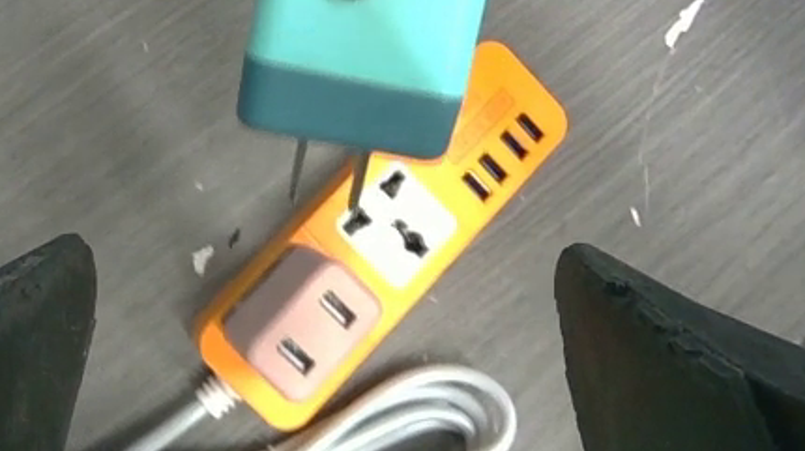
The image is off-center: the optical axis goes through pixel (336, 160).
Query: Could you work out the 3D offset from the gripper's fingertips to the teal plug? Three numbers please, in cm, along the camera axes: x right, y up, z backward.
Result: (0.6, 3.5, 0.9)
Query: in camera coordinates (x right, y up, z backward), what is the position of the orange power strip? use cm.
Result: (3.3, -1.4, -29.2)
